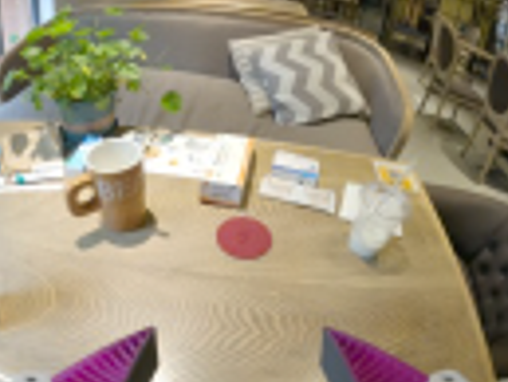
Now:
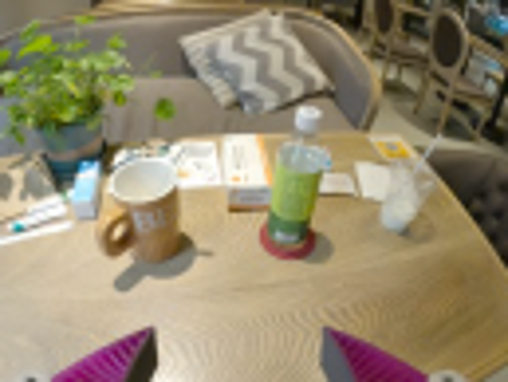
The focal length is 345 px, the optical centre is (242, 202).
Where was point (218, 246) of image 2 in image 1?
[177, 230]
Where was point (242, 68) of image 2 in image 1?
[280, 79]
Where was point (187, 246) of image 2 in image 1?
[149, 223]
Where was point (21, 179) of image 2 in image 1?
[36, 141]
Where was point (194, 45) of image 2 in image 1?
[241, 49]
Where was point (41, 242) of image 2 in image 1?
[35, 195]
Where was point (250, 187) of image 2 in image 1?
[221, 183]
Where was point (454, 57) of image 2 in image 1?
[506, 104]
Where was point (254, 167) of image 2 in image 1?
[230, 166]
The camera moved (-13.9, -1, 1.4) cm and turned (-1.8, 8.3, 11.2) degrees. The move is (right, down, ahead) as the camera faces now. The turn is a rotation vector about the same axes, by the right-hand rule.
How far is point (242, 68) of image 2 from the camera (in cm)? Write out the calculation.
Same point in image 1: (280, 79)
Lens distortion: too large to triangulate
Depth by eye ≈ 128.3 cm
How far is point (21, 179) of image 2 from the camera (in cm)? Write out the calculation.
Same point in image 1: (36, 141)
Lens distortion: too large to triangulate
Depth by eye ≈ 55.6 cm
